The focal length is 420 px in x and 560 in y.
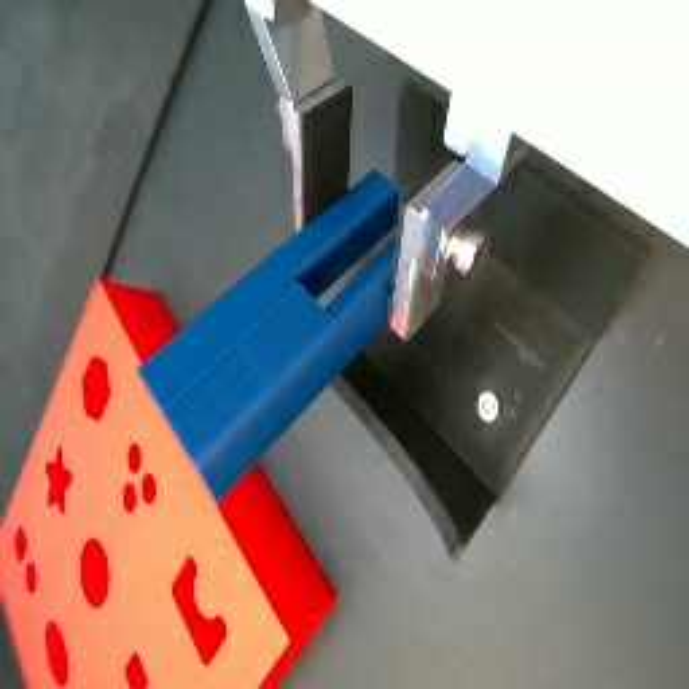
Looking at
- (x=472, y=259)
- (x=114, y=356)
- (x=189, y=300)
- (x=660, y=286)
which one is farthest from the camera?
(x=189, y=300)

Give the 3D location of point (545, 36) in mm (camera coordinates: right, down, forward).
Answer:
(32, -36, 64)

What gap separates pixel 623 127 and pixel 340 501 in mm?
217

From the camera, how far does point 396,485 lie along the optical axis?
0.236 meters

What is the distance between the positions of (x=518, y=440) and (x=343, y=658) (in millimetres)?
142

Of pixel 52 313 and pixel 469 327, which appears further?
pixel 52 313

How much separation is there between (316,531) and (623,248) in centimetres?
19.5

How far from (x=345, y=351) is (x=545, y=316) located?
0.115 meters

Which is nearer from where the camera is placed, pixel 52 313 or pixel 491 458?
pixel 491 458

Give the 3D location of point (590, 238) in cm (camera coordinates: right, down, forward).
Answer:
(10.0, -3.2, 16.5)

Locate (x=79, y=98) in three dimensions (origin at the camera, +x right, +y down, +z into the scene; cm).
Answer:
(-20.0, -14.6, 32.5)

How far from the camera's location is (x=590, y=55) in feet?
0.199

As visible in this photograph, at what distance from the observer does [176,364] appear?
0.121 m

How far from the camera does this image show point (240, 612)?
0.223 meters

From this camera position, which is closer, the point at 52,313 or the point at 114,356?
the point at 114,356

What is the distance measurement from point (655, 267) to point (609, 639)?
12.4 centimetres

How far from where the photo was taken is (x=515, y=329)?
0.202 m

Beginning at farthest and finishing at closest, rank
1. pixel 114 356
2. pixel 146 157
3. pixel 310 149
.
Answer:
pixel 146 157 > pixel 114 356 > pixel 310 149

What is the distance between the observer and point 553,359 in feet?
0.635

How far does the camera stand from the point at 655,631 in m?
0.176

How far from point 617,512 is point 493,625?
0.071 m

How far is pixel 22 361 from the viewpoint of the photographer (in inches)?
15.00

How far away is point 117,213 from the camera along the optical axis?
1.170 ft
